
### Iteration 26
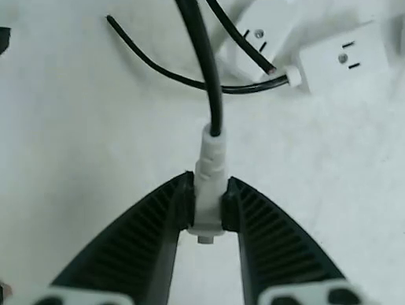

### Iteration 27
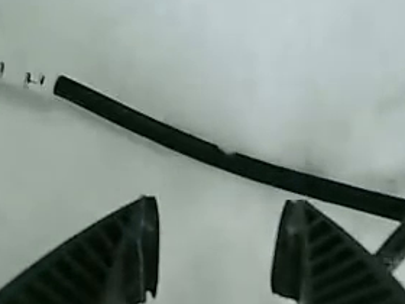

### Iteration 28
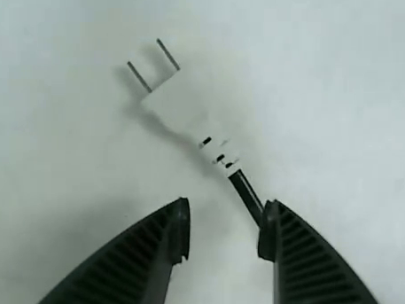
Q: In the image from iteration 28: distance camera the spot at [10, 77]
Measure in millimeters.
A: 169 mm
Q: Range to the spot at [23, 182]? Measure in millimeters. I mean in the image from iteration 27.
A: 194 mm
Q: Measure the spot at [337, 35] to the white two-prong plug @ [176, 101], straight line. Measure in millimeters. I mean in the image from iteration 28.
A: 66 mm
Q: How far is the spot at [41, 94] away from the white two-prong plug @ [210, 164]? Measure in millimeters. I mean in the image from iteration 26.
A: 166 mm
